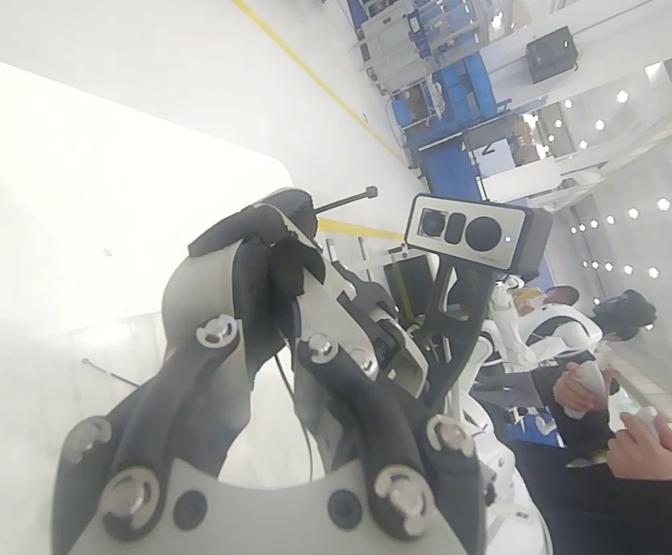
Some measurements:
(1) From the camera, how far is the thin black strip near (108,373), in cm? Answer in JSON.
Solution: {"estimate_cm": 31}
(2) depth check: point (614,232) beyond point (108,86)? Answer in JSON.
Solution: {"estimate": true}
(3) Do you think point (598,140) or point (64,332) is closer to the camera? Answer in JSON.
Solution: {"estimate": "point (64,332)"}
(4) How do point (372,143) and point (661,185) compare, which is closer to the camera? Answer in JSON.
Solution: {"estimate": "point (372,143)"}
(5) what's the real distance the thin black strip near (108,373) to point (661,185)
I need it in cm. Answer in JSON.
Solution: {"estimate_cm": 946}
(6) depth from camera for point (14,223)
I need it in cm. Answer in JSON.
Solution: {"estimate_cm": 26}
